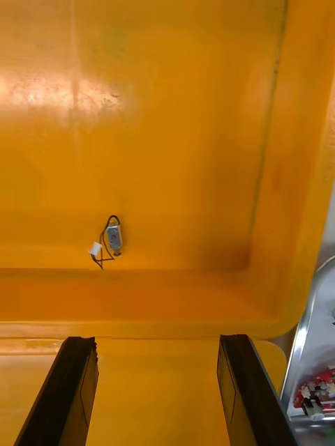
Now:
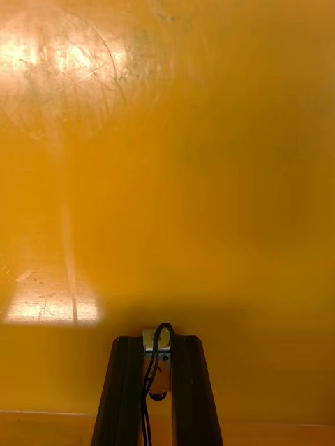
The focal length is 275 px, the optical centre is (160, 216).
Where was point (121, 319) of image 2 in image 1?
[99, 211]
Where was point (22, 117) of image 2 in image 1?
[65, 126]
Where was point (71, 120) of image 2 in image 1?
[83, 127]
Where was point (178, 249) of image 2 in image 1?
[122, 177]
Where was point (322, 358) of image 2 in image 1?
[188, 231]
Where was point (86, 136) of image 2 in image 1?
[88, 133]
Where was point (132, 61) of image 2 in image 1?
[104, 108]
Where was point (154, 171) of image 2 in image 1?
[112, 146]
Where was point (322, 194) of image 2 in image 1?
[173, 154]
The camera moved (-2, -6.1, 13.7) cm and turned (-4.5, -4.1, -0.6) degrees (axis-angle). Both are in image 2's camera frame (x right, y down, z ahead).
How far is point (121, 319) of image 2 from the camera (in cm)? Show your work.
Same point in image 1: (99, 211)
Lens distortion: small
Corrected for the turn = (99, 211) rotated by (4.5, 4.1, 0.6) degrees = (119, 189)
Disparity in y = 189 - 319 = -130 px
Pixels from centre = 189 - 216 = -27 px
Depth = (focal length * move down - pixels from centre * move ahead) / disparity = (275 * (-6.1) - (-27) * 13.7) / (-130) = (-1677.5 - (-369.9)) / (-130) = -1307.6 / (-130) = 10.1 cm
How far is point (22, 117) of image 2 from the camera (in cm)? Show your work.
Same point in image 1: (65, 126)
Lens distortion: small
Corrected for the turn = (65, 126) rotated by (4.5, 4.1, 0.6) degrees = (85, 103)
Disparity in x = 85 - 22 = 63 px
Pixels from centre = 85 - 160 = -75 px
Depth = (focal length * move right - pixels from centre * move ahead) / disparity = (275 * (-2) - (-75) * 13.7) / 63 = (-550 - (-1027.5)) / 63 = 477.5 / 63 = 7.6 cm
